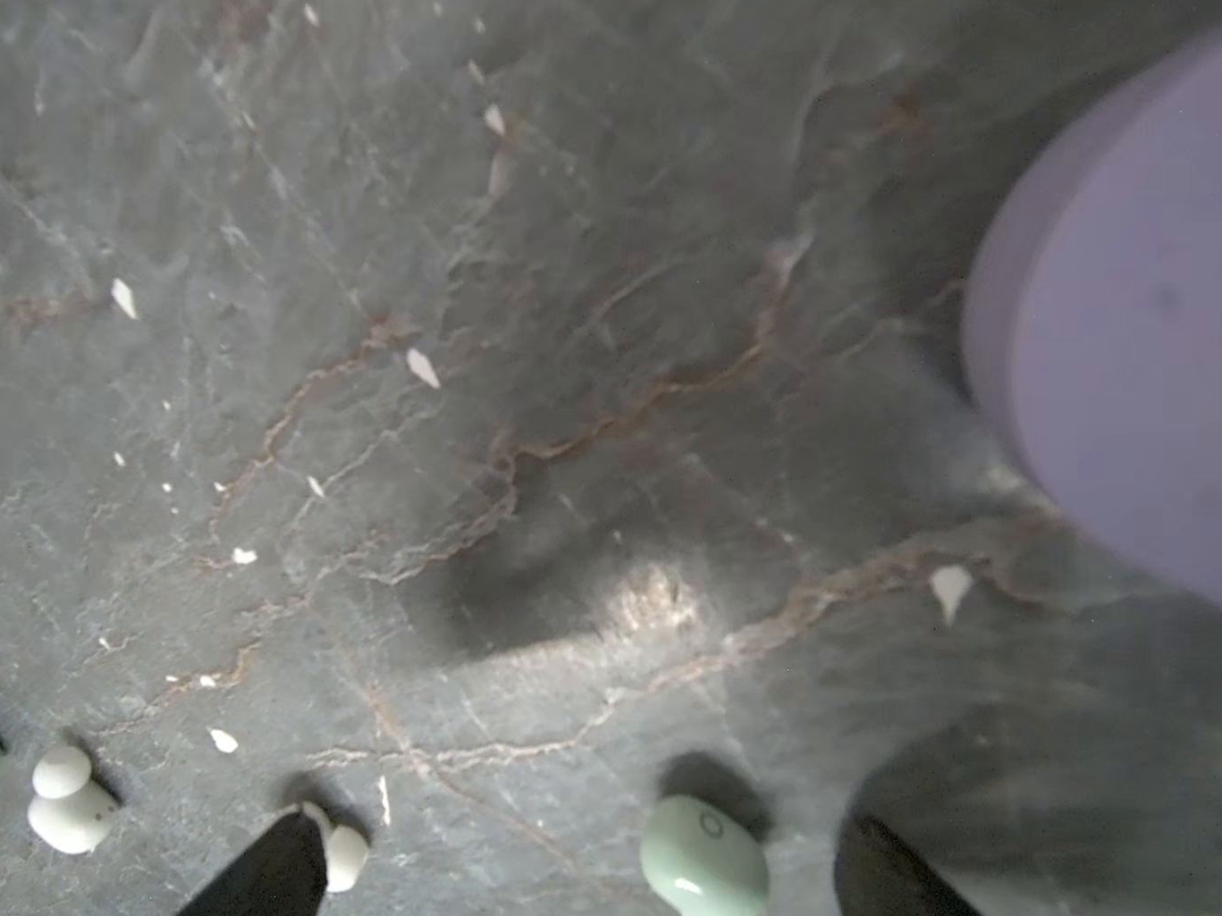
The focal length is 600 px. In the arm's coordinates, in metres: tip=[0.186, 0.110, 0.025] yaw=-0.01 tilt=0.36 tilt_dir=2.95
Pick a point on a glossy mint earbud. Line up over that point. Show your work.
Glossy mint earbud: at (705, 869)
Going straight down, the gripper lands at: (609, 761)
Offset right in the image ≈ 0.019 m
Offset up in the image ≈ -0.005 m
Image right, in the arm's axes = (cos(yaw), sin(yaw)) = (cos(-0.01), sin(-0.01)) = (1.000, -0.010)
Image up, in the arm's axes = (-sin(yaw), cos(yaw)) = (0.010, 1.000)
Move = offset right × image right + offset up × image up = 0.019 × (1.000, -0.010) + (-0.005) × (0.010, 1.000) = (0.019, -0.005) m
Target = tip + move = (0.186, 0.110) + (0.019, -0.005) = (0.205, 0.105) m
Distance to move = √(0.019² + (-0.005)²) = 0.01965 m
Lined up before the move (within 0.02 m)? 0.01965 < 0.02, so yes
